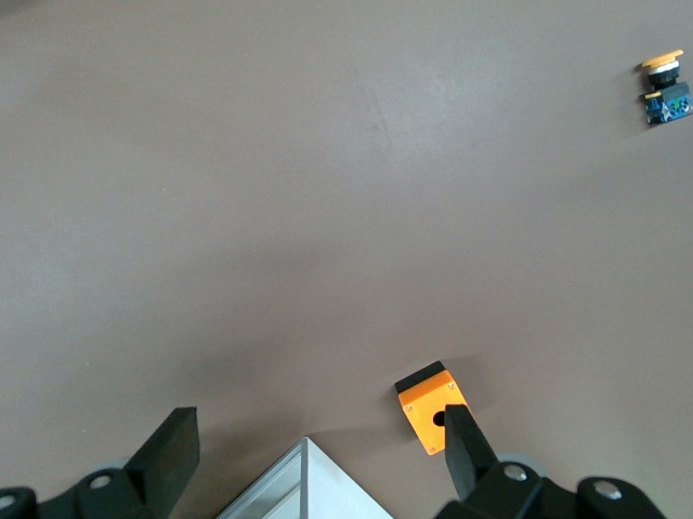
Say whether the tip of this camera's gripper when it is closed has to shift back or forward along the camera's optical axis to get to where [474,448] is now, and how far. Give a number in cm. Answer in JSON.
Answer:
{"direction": "back", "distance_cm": 4.4}

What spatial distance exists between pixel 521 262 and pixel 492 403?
0.663 feet

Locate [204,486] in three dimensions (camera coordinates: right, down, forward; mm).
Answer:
(-202, 314, 579)

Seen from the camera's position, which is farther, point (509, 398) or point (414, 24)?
point (509, 398)

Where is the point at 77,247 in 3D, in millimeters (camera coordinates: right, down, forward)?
(-336, -18, 514)

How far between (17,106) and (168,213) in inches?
8.08

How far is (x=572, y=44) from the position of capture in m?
0.502

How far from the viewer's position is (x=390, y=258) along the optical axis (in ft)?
1.762

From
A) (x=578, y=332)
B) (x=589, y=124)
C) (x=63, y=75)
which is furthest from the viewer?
(x=578, y=332)

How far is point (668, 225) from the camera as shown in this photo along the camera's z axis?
1.800 feet

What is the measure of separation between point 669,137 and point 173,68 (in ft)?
2.025

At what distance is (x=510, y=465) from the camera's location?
0.352 ft

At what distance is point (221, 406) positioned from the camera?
0.560 metres

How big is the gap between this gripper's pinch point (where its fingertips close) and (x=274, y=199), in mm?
386

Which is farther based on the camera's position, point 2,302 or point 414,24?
point 2,302

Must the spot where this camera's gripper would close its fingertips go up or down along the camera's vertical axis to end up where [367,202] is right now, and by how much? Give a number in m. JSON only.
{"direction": "up", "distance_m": 0.133}

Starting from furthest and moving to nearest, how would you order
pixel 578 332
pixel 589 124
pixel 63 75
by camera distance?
pixel 578 332 → pixel 589 124 → pixel 63 75

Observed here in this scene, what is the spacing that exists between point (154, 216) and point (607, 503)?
526 millimetres

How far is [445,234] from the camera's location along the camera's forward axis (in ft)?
1.755

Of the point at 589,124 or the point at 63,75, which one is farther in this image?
the point at 589,124

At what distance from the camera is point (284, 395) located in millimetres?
562

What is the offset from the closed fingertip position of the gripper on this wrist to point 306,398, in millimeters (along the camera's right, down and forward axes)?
(-46, 126, 400)

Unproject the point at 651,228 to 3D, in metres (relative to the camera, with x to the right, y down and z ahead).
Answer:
(0.399, -0.043, 0.548)

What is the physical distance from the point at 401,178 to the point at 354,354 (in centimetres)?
23.6

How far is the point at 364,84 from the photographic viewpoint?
1.634 feet

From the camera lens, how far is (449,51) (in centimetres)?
49.6

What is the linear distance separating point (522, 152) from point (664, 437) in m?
0.469
